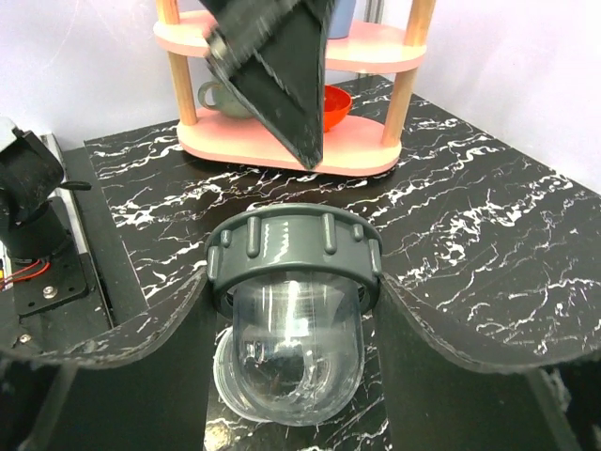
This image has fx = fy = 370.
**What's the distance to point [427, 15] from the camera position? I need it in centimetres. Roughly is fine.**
49 centimetres or so.

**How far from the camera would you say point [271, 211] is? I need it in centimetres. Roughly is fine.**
12 centimetres.

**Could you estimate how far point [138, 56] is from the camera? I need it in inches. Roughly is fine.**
It's roughly 26 inches from the lens.

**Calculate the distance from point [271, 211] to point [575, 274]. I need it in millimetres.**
About 522 millimetres apart.

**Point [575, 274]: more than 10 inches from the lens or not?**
yes

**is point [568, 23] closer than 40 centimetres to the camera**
no

